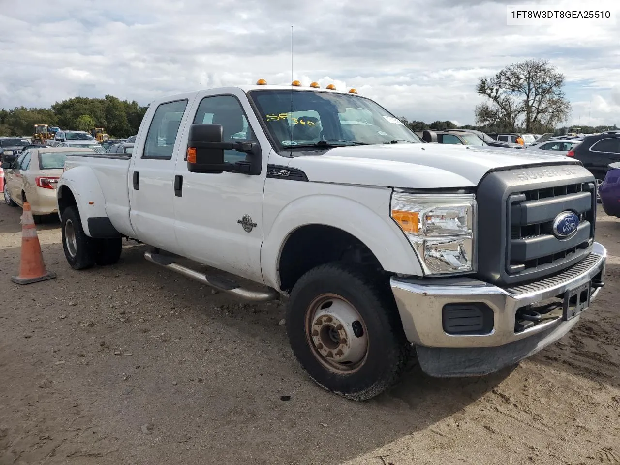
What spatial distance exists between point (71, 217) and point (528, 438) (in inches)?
216

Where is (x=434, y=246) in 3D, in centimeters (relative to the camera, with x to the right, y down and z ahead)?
(64, 7, 264)

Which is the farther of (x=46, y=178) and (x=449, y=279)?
(x=46, y=178)

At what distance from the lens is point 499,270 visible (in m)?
2.64

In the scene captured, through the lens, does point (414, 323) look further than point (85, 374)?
No

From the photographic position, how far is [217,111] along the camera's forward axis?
4211 mm

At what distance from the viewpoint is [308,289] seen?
3254 mm

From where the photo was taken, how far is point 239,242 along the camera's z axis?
12.4 feet

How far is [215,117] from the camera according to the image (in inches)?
166

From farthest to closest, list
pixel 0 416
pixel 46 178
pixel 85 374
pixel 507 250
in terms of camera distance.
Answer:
pixel 46 178 > pixel 85 374 > pixel 0 416 > pixel 507 250

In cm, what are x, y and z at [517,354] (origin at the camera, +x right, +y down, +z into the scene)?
(118, 69, 291)

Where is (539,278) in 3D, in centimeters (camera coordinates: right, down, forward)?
(130, 26, 289)

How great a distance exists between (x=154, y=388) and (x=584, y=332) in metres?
3.45

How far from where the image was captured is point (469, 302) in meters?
2.61

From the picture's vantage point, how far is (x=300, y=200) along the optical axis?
3242 millimetres

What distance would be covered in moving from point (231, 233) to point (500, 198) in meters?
2.01

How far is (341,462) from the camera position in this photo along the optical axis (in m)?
2.67

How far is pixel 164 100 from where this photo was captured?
492 centimetres

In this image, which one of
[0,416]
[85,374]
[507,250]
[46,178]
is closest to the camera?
[507,250]

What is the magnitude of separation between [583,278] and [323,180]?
1.64m

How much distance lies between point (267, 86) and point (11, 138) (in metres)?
30.3

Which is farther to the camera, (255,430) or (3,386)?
(3,386)

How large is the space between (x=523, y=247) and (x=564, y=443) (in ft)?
3.64
